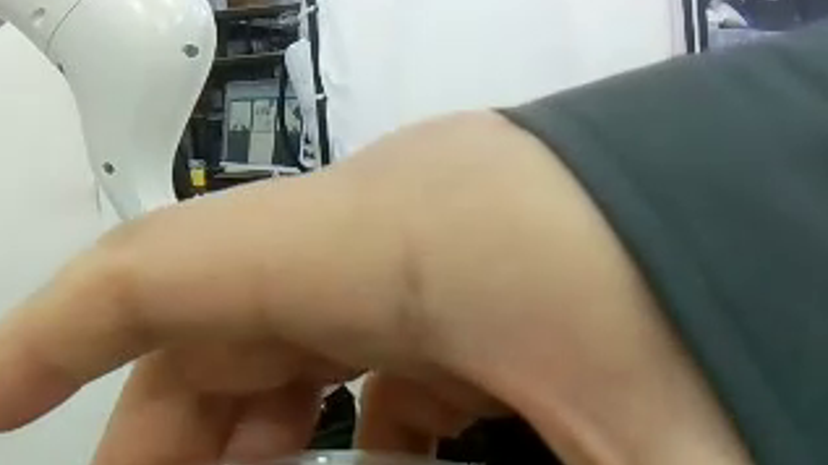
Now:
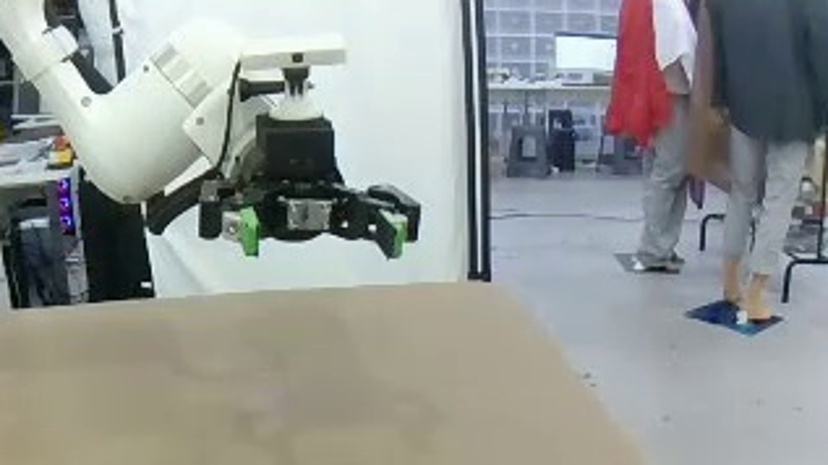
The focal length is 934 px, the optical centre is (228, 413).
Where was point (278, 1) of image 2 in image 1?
[490, 71]
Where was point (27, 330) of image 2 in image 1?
out of view
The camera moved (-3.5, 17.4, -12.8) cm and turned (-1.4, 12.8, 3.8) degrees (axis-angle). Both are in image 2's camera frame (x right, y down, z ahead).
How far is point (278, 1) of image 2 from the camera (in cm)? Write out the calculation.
Match in image 1: (490, 71)
Lens distortion: too large to triangulate
Depth by eye ≈ 221.5 cm
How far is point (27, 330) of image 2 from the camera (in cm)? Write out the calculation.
Match in image 1: out of view, so can't triangulate
Depth by eye ≈ 93.5 cm
